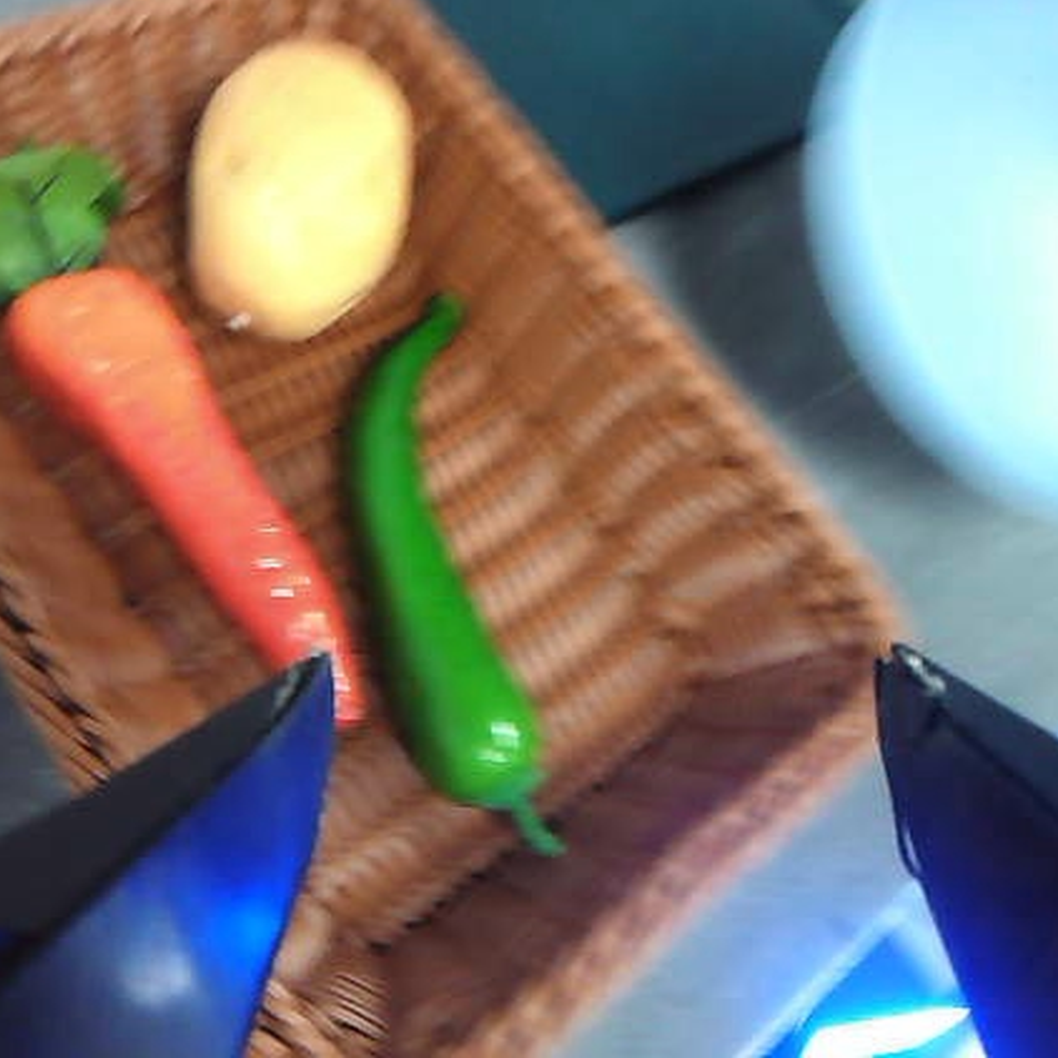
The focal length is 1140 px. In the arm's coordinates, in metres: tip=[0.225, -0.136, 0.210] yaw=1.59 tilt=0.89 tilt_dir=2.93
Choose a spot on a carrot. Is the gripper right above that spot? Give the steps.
Carrot: pixel (179, 460)
Going straight down, the gripper lands at: (417, 905)
Offset right in the picture: about -0.072 m
Offset up in the picture: about 0.100 m
Picture right, in the arm's axes = (cos(yaw), sin(yaw)) = (cos(1.59), sin(1.59)) = (-0.019, 1.000)
Picture up, in the arm's axes = (-sin(yaw), cos(yaw)) = (-1.000, -0.019)
Move = offset right * picture right + offset up * picture up = -0.072 * (-0.019, 1.000) + 0.100 * (-1.000, -0.019) = (-0.099, -0.074) m
Goal = tip + move = (0.225, -0.136) + (-0.099, -0.074) = (0.126, -0.210) m
Distance to move = sqrt((-0.099)^2 + (-0.074)^2) = 0.124 m
Lined up (within 0.02 m)? 0.124 >= 0.02, so no
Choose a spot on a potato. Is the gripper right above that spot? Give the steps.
Potato: pixel (297, 184)
Going straight down, the gripper lands at: (417, 905)
Offset right in the picture: about -0.053 m
Offset up in the picture: about 0.175 m
Picture right, in the arm's axes = (cos(yaw), sin(yaw)) = (cos(1.59), sin(1.59)) = (-0.019, 1.000)
Picture up, in the arm's axes = (-sin(yaw), cos(yaw)) = (-1.000, -0.019)
Move = offset right * picture right + offset up * picture up = -0.053 * (-0.019, 1.000) + 0.175 * (-1.000, -0.019) = (-0.174, -0.056) m
Goal = tip + move = (0.225, -0.136) + (-0.174, -0.056) = (0.051, -0.192) m
Distance to move = sqrt((-0.174)^2 + (-0.056)^2) = 0.183 m
Lined up (within 0.02 m)? 0.183 >= 0.02, so no
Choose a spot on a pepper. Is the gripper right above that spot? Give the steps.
Pepper: pixel (429, 582)
Going straight down, the gripper lands at: (417, 905)
Offset right in the picture: about -0.007 m
Offset up in the picture: about 0.075 m
Picture right, in the arm's axes = (cos(yaw), sin(yaw)) = (cos(1.59), sin(1.59)) = (-0.019, 1.000)
Picture up, in the arm's axes = (-sin(yaw), cos(yaw)) = (-1.000, -0.019)
Move = offset right * picture right + offset up * picture up = -0.007 * (-0.019, 1.000) + 0.075 * (-1.000, -0.019) = (-0.075, -0.008) m
Goal = tip + move = (0.225, -0.136) + (-0.075, -0.008) = (0.150, -0.144) m
Distance to move = sqrt((-0.075)^2 + (-0.008)^2) = 0.075 m
Lined up (within 0.02 m)? 0.075 >= 0.02, so no
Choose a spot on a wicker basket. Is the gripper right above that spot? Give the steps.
Wicker basket: pixel (618, 392)
Going straight down, the gripper lands at: (417, 905)
Offset right in the picture: about 0.046 m
Offset up in the picture: about 0.142 m
Picture right, in the arm's axes = (cos(yaw), sin(yaw)) = (cos(1.59), sin(1.59)) = (-0.019, 1.000)
Picture up, in the arm's axes = (-sin(yaw), cos(yaw)) = (-1.000, -0.019)
Move = offset right * picture right + offset up * picture up = 0.046 * (-0.019, 1.000) + 0.142 * (-1.000, -0.019) = (-0.143, 0.043) m
Goal = tip + move = (0.225, -0.136) + (-0.143, 0.043) = (0.082, -0.093) m
Distance to move = sqrt((-0.143)^2 + 0.043^2) = 0.149 m
Lined up (within 0.02 m)? 0.149 >= 0.02, so no
